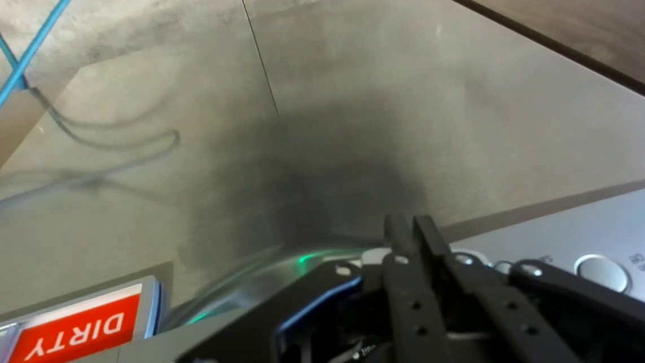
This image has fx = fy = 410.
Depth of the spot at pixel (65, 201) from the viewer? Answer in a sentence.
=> It's roughly 37.8 cm from the lens.
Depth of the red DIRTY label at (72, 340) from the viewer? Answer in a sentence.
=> It's roughly 24.0 cm from the lens.
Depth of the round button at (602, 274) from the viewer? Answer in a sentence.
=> It's roughly 19.2 cm from the lens.
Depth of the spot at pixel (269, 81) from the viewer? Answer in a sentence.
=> It's roughly 50.3 cm from the lens.
